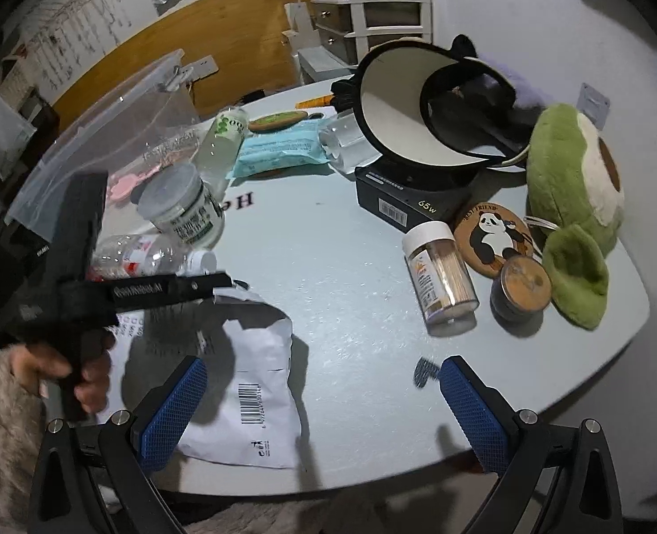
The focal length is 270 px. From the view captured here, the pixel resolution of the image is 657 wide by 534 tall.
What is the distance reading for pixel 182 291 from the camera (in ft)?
0.52

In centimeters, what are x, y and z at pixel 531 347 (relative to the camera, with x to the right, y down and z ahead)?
(17.8, 6.7, 18.4)

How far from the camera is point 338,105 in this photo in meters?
0.37

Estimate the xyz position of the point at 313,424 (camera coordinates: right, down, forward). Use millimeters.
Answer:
(-12, 124, 191)

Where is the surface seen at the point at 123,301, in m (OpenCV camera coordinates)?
(-0.120, 0.019, 0.127)

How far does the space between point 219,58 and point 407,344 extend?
118.2 centimetres

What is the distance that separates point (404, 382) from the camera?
196 mm

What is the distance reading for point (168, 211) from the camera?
0.27m

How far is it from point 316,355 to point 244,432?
9.0 cm

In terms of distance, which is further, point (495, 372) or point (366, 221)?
point (366, 221)

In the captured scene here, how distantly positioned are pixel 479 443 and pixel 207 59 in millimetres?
1258

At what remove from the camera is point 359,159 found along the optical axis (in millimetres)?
316

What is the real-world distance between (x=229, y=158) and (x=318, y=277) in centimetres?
23.8

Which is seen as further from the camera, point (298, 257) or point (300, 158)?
point (300, 158)

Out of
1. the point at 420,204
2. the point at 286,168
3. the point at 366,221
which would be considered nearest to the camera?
the point at 420,204

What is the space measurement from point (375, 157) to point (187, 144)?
0.946 feet

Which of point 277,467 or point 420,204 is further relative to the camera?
point 420,204

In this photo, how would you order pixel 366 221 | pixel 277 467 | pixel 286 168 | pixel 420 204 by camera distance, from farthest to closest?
pixel 286 168 → pixel 366 221 → pixel 420 204 → pixel 277 467

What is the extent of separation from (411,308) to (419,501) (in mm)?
856

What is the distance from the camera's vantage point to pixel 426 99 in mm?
280

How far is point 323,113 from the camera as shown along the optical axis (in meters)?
0.39

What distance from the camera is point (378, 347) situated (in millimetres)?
214

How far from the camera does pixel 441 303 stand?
19.9 centimetres
